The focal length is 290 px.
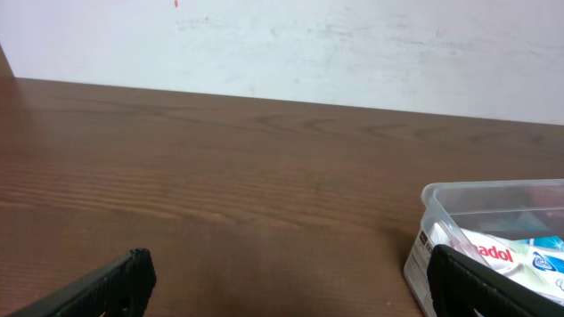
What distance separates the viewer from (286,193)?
0.370 meters

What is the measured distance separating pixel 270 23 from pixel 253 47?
0.174 feet

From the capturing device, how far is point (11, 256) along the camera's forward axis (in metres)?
0.266

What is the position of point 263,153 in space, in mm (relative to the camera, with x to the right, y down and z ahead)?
(-28, -7, 443)

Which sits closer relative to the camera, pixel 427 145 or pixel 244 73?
pixel 427 145

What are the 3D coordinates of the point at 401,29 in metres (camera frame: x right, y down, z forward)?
(0.215, -0.232, 0.518)

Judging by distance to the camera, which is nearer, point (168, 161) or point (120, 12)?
point (168, 161)

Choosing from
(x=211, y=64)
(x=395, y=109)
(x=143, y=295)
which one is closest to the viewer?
(x=143, y=295)

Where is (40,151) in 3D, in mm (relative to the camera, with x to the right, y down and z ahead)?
(-338, -9, 403)

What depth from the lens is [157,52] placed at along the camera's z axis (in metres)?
0.552

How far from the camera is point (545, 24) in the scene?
51.1 cm

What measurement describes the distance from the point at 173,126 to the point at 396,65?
0.430 meters

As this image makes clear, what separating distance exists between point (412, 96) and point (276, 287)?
0.496 meters

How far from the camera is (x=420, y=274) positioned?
10.04 inches

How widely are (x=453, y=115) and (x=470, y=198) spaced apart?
42.6 cm

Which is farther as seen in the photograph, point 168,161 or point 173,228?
point 168,161

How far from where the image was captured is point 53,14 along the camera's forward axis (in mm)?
521

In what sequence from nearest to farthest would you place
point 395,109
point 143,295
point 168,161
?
1. point 143,295
2. point 168,161
3. point 395,109

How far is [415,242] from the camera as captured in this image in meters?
0.263

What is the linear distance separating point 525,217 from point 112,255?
415 mm

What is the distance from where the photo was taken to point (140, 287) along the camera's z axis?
0.088 m

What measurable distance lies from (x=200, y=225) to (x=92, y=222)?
0.376 ft

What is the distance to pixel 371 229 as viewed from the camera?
0.330 metres
